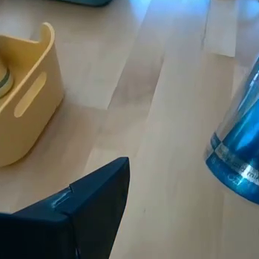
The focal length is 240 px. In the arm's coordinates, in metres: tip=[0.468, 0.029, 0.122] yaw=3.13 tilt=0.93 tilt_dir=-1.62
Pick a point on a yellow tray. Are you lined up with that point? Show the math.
Yellow tray: pixel (8, 119)
Where the gripper would land if lowered straight down: (171, 226)
Offset right in the picture: about -0.135 m
Offset up in the picture: about 0.066 m
Picture right, in the arm's axes = (cos(yaw), sin(yaw)) = (cos(3.13), sin(3.13)) = (-1.000, 0.012)
Picture up, in the arm's axes = (-sin(yaw), cos(yaw)) = (-0.012, -1.000)
Move = offset right * picture right + offset up * picture up = -0.135 * (-1.000, 0.012) + 0.066 * (-0.012, -1.000) = (0.134, -0.068) m
New position = tip + move = (0.468, 0.029) + (0.134, -0.068) = (0.602, -0.039) m
Distance to move = sqrt(0.134^2 + (-0.068)^2) = 0.150 m
Lined up (within 0.02 m)? 0.150 >= 0.02, so no
